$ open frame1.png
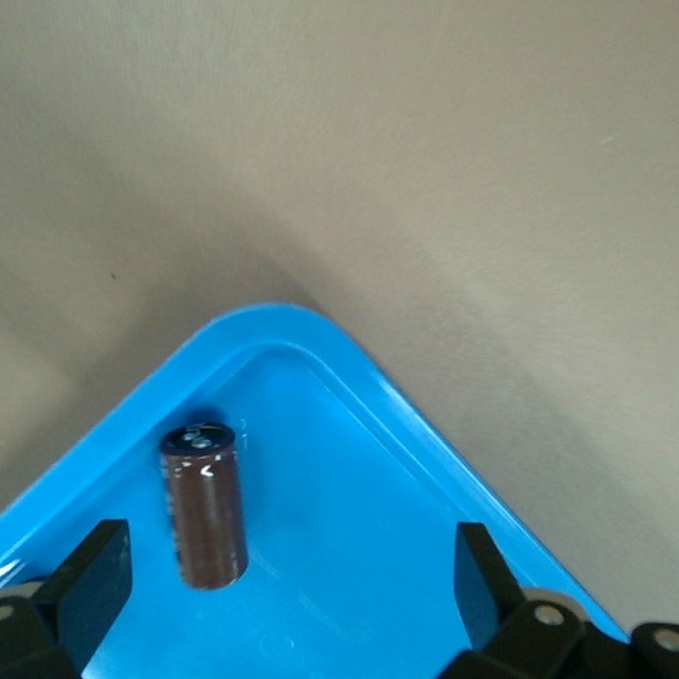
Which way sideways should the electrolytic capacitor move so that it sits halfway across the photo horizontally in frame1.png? right
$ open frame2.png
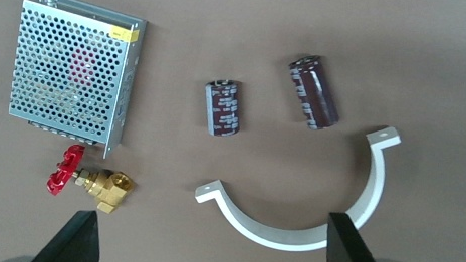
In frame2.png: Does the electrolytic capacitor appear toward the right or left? right
